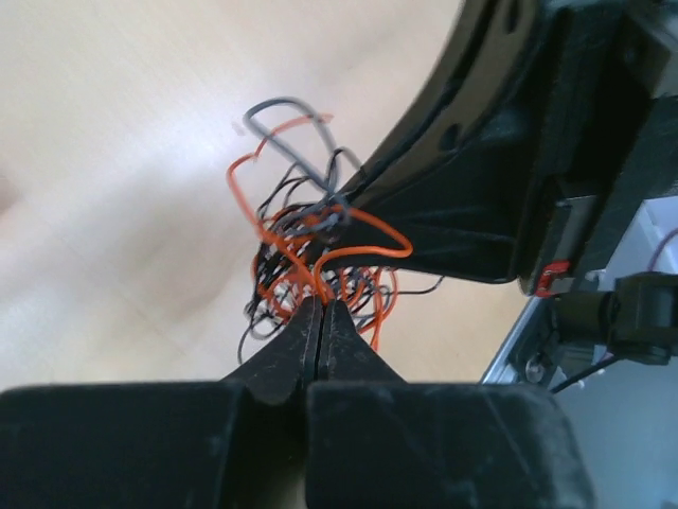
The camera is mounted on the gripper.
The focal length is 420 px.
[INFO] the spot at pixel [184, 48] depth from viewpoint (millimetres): 289
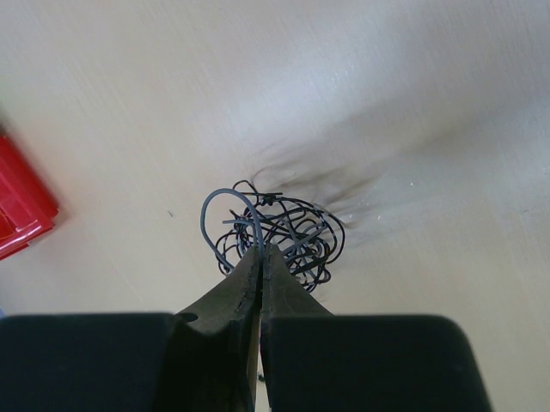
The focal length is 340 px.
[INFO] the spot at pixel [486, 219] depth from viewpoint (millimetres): 172
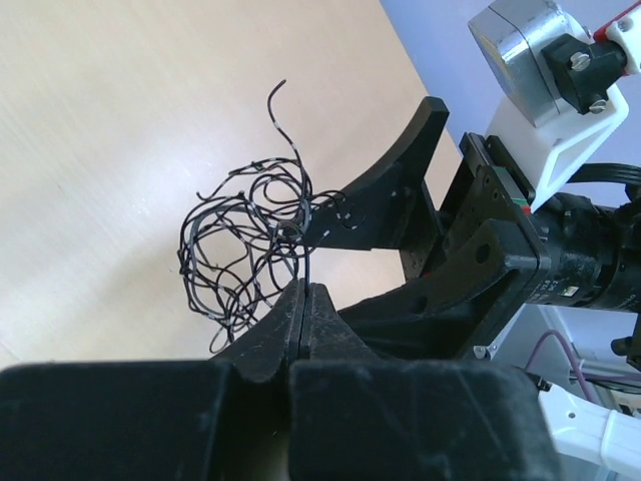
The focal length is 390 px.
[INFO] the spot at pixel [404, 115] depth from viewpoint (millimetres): 578
